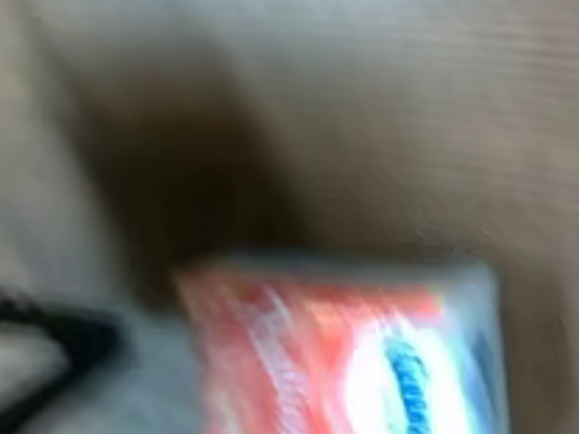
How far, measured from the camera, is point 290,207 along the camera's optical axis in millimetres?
237

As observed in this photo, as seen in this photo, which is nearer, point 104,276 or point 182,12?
point 182,12

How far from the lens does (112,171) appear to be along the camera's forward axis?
0.27m

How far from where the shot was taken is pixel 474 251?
0.21 meters

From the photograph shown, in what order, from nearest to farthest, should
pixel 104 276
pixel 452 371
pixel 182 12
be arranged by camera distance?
1. pixel 452 371
2. pixel 182 12
3. pixel 104 276

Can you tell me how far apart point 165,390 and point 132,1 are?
0.384 ft

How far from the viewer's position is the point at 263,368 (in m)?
0.21

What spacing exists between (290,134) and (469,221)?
50 millimetres

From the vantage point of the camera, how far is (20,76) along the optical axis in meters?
0.28

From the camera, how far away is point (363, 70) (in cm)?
21.6

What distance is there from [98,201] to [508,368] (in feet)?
0.42

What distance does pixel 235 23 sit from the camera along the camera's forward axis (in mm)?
231

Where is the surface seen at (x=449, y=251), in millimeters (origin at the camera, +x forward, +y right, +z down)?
(216, 37, 8)

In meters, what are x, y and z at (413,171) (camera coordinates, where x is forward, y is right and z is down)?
(0.216, 0.029, -0.011)

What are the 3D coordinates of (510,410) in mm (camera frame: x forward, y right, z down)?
(218, 51, 45)

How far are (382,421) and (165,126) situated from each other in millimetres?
102

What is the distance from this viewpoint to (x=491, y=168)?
0.21 metres

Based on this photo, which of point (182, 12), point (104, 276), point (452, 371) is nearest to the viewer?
point (452, 371)

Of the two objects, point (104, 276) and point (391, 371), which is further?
point (104, 276)

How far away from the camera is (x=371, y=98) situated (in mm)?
217

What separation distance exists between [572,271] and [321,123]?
0.07 metres

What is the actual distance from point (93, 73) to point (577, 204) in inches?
5.54

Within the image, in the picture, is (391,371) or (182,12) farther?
(182,12)
